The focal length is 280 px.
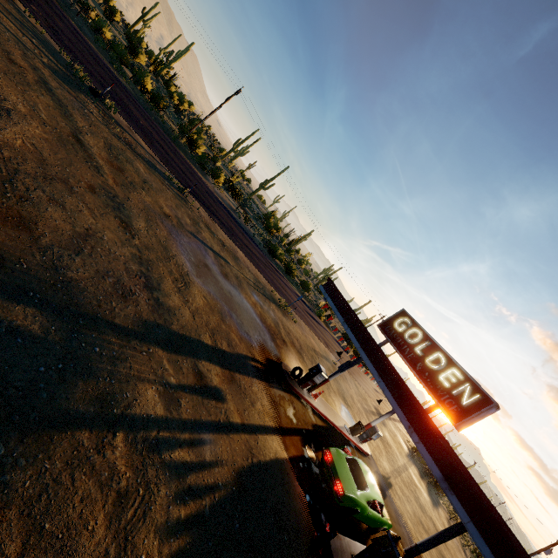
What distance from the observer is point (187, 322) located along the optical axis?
9.36 metres

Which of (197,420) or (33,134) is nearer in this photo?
(197,420)

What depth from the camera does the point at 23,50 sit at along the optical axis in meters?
11.1

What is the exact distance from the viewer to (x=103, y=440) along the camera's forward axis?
15.8 feet

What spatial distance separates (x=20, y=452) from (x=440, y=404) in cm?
1144

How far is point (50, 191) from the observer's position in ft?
24.8

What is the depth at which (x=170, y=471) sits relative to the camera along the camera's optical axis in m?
5.53

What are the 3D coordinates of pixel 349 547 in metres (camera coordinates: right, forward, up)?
(2.33, 9.25, -8.92)

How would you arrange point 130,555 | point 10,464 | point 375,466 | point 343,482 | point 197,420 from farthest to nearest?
point 375,466 → point 343,482 → point 197,420 → point 130,555 → point 10,464

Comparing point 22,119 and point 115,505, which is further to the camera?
point 22,119

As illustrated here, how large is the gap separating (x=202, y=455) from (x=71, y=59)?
2024 centimetres

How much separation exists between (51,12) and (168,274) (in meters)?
20.1

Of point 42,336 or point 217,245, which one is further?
point 217,245

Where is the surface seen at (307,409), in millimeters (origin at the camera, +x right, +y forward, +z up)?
(1466, 14430, -6741)

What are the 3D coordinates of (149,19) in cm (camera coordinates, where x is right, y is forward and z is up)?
(-2300, 4956, 4608)

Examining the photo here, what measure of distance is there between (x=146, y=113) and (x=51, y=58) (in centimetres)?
1066

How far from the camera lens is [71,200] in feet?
26.6

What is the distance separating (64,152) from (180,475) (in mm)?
10456

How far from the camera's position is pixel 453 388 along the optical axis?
399 inches

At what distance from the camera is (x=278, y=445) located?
31.9 feet

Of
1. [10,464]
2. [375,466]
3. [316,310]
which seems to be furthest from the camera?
[316,310]

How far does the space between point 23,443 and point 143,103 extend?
2912cm

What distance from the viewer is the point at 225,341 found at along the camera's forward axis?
36.0 feet
